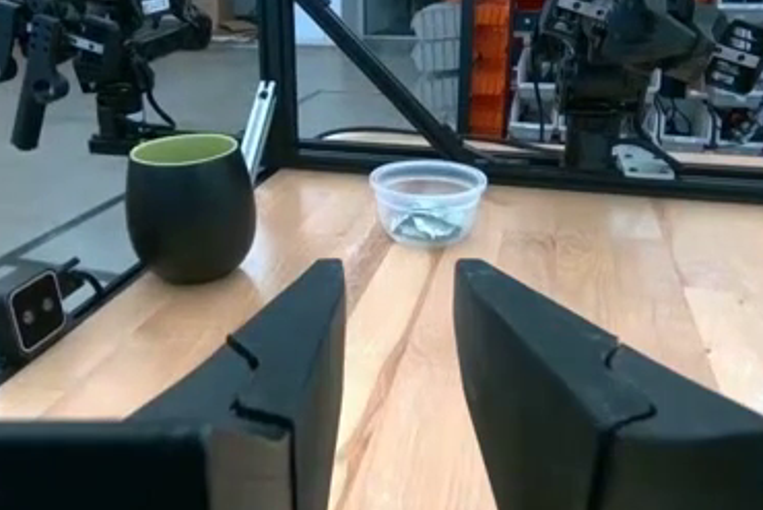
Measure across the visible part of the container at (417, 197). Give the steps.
Actual span ≈ 8.7 cm
Edge pixels: (378, 204), (477, 204)
Span in pixels = 477 − 378 = 99 px
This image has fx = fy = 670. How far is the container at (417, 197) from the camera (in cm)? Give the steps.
Depth = focal length × actual span / span in pixels = 670 × 8.7 / 99 = 58.9 cm
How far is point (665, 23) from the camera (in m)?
0.495
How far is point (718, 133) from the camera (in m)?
2.127
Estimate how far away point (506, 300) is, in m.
0.088
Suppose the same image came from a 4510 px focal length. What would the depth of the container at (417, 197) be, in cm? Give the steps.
Depth = focal length × actual span / span in pixels = 4510 × 8.7 / 99 = 396.3 cm
